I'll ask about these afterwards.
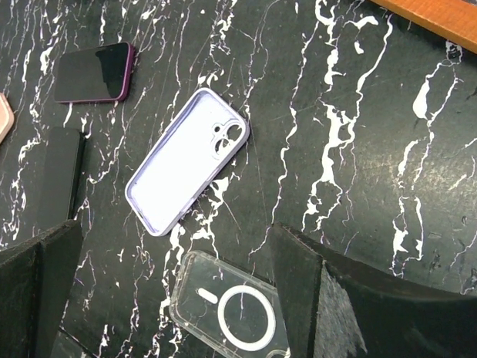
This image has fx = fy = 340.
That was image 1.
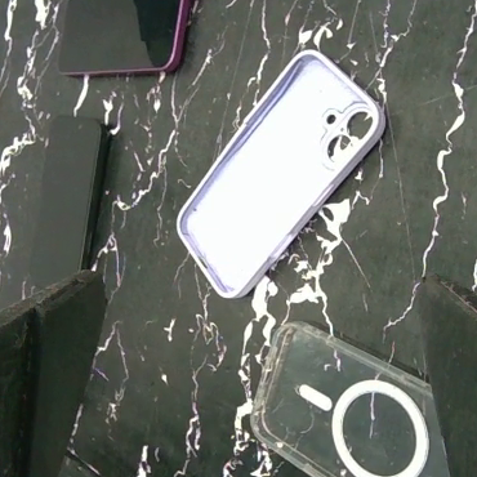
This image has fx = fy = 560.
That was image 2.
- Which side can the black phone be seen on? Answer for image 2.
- Left.
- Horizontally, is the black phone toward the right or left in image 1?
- Left.
